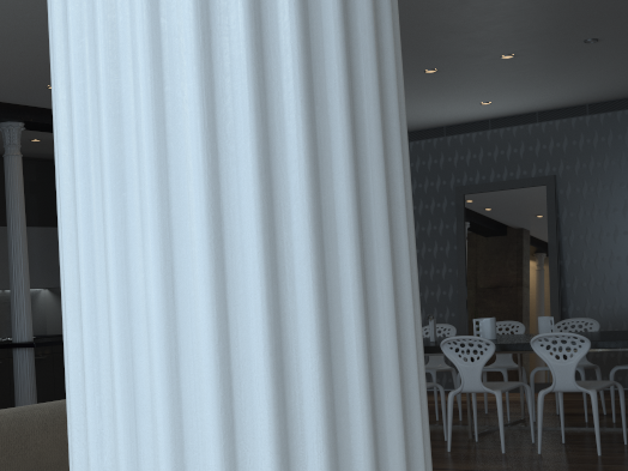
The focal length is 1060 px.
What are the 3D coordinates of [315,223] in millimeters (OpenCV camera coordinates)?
(1, -5, 454)

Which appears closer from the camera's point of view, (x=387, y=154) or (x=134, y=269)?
(x=134, y=269)

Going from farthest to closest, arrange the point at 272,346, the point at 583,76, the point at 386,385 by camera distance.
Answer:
the point at 583,76, the point at 386,385, the point at 272,346

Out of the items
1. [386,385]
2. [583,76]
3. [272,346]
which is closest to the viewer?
[272,346]

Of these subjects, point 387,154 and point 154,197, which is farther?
point 387,154

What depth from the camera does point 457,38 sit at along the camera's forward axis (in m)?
7.79

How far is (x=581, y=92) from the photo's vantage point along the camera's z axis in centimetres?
1033

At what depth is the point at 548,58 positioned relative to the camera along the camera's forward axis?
862 centimetres

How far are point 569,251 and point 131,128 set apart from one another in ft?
36.0

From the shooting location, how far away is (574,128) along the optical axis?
36.3 ft

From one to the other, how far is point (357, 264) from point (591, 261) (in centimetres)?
1088

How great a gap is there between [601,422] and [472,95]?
11.2 ft

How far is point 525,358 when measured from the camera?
36.7ft

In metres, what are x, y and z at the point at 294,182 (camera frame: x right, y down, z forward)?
(-0.01, -0.02, 0.45)

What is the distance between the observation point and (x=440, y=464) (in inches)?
278

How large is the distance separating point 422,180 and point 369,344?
11.8 meters

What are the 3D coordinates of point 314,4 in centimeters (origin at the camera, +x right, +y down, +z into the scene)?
(0, -10, 47)

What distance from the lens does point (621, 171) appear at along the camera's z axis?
10768mm

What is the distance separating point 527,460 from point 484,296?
4705 mm

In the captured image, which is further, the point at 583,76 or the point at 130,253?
the point at 583,76

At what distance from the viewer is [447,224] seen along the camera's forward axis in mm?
11959

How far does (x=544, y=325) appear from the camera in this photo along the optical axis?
8.23 metres

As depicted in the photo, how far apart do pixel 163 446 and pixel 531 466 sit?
6.57m
